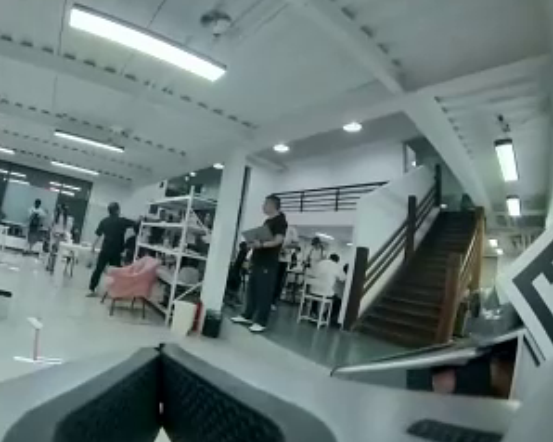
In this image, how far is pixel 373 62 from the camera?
2.080 metres

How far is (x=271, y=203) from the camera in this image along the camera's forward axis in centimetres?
354.6

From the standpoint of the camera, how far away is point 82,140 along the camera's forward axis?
3539mm

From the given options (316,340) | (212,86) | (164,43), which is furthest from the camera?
(316,340)

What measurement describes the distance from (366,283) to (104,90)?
4.850 meters

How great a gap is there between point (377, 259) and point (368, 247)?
475mm

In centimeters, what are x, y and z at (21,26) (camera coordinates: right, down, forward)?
(-215.9, -189.0, 151.3)

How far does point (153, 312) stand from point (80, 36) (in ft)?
12.515

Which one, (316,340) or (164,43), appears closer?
(164,43)

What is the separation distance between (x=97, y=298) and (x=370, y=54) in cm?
456.5

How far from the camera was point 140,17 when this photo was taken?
69.63 inches

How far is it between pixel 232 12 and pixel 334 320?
4448mm

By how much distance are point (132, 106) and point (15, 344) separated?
3.261m

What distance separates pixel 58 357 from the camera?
1.642 metres

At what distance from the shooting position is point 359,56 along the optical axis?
202.5 centimetres

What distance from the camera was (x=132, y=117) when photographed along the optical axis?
3.636 m

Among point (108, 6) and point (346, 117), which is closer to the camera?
point (108, 6)

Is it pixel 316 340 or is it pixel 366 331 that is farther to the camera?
pixel 366 331

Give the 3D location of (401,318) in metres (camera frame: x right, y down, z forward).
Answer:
(1.945, 1.428, 4.379)

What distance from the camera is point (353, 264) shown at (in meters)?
4.628

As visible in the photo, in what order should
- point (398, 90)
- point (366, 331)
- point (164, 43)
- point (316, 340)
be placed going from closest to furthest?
point (164, 43), point (398, 90), point (316, 340), point (366, 331)

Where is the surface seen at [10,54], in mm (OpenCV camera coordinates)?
(-2456, -1737, 1645)

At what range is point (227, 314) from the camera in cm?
383.0
